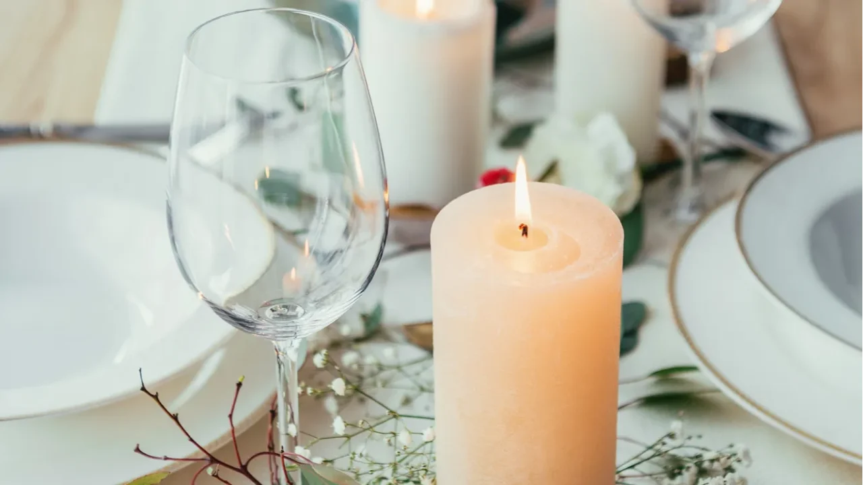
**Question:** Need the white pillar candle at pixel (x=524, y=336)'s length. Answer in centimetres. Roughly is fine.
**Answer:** 11 centimetres

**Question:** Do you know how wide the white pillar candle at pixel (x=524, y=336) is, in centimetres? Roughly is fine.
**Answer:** 6 centimetres

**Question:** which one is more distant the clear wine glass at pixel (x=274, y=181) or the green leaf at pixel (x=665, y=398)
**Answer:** the green leaf

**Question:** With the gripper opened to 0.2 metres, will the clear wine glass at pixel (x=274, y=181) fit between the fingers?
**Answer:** yes

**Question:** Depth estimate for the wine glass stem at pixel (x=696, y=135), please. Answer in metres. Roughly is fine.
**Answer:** 0.81 metres

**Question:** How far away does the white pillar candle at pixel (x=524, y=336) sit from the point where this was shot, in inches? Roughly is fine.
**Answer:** 21 inches

